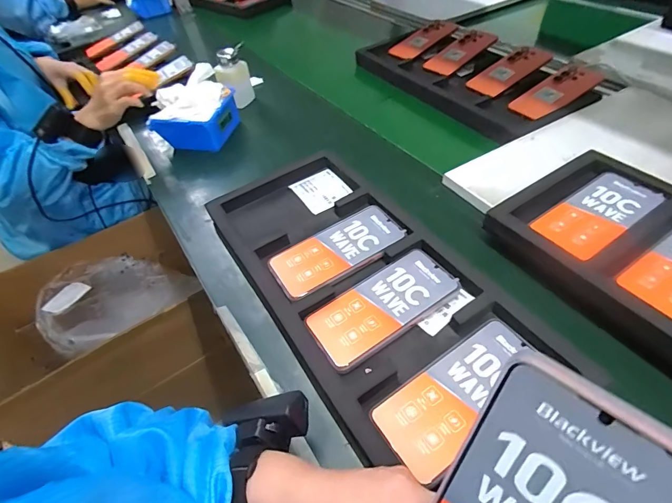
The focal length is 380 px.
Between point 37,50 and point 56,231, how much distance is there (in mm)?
403

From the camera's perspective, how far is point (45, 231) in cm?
88.3

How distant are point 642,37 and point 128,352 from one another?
129.9 centimetres

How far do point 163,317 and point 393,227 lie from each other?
518 millimetres

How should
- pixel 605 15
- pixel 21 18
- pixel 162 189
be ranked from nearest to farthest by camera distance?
pixel 162 189
pixel 605 15
pixel 21 18

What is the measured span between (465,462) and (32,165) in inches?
31.49

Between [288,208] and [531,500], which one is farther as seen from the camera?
[288,208]

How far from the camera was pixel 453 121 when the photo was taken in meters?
0.737

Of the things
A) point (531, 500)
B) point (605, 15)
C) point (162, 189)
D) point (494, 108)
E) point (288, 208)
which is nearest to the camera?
point (531, 500)

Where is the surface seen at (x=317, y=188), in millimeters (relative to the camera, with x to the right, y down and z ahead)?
(-29, -98, 595)

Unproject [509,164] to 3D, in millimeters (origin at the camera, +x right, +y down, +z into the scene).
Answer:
(267, -133, 585)

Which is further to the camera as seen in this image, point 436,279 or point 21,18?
point 21,18

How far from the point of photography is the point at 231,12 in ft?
3.984

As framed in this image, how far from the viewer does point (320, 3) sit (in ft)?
4.256

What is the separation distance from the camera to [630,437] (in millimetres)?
145

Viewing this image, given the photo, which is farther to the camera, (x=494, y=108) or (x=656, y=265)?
(x=494, y=108)

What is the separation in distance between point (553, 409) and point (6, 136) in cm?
87.8

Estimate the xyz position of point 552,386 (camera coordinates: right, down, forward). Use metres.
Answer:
(0.092, 0.058, 0.162)

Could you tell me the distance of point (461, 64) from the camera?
830mm

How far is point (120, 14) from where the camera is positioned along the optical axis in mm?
1251

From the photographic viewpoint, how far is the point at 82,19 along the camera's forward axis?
4.136 ft

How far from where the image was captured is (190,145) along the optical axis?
69.5 centimetres

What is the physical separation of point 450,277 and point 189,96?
1.819ft
